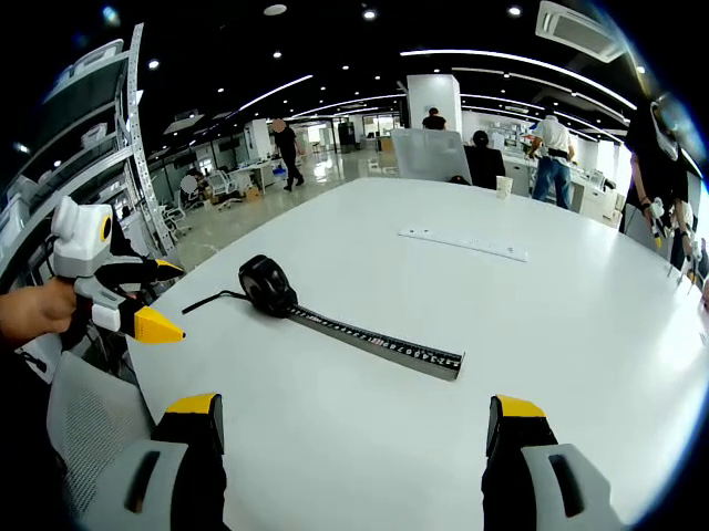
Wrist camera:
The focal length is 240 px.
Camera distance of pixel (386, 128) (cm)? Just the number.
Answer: 503
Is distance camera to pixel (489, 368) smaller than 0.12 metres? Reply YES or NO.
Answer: NO
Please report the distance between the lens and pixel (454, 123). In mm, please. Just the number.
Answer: 3662
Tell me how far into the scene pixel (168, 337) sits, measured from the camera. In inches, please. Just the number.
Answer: 5
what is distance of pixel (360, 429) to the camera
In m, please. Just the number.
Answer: 0.19
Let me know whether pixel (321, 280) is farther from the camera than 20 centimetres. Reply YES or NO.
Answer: YES
